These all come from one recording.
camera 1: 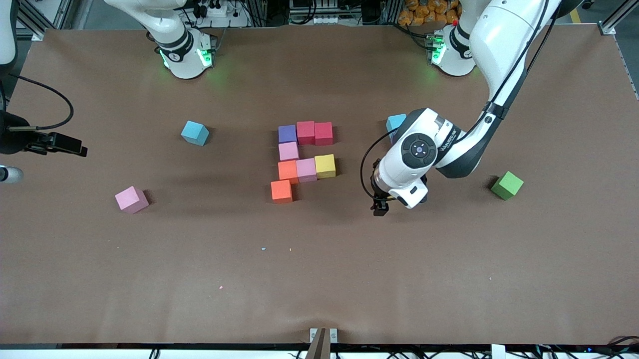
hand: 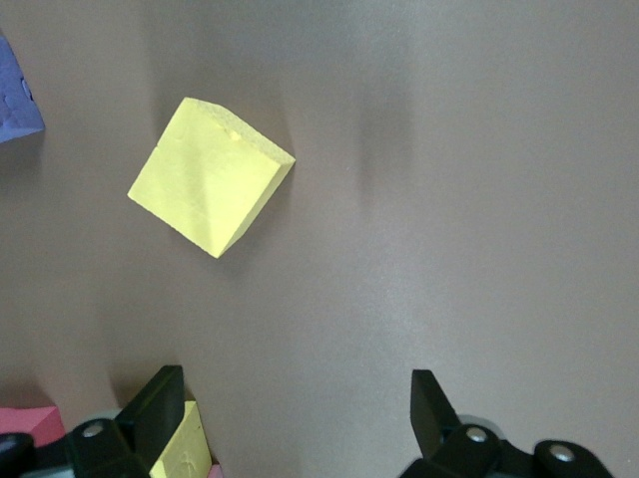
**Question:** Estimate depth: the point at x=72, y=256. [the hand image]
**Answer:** ~0.284 m

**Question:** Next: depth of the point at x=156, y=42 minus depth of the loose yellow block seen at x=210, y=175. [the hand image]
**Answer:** ~0.039 m

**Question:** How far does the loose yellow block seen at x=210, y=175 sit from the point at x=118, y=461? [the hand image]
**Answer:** ~0.144 m

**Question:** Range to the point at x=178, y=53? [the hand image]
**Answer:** ~0.242 m

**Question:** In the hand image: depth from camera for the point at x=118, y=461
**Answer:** ~0.085 m

